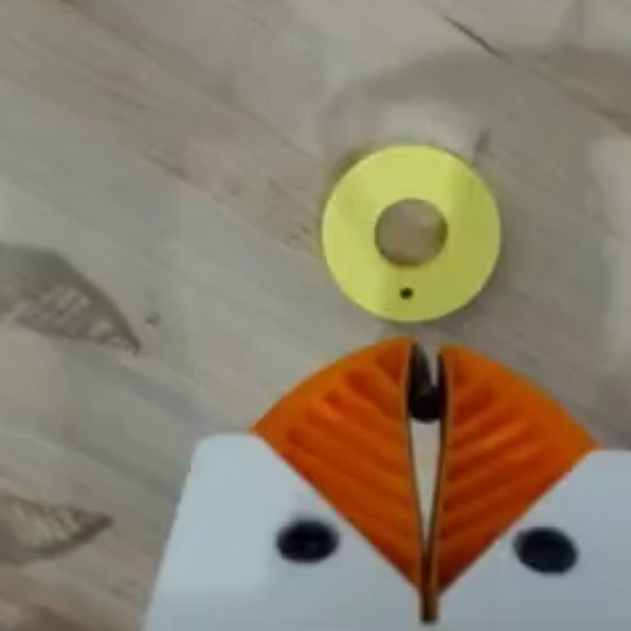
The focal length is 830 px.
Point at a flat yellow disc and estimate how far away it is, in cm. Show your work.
Location: (409, 232)
Edges: (323, 233), (498, 233)
Apparent size = 498 - 323 = 175 px
Real size ≈ 8.7 cm
Distance from the camera = focal length · real size / apparent size = 830 · 8.7 / 175 = 41.3 cm
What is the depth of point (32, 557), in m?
0.471
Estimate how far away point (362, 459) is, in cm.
16.1
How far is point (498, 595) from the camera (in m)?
0.126
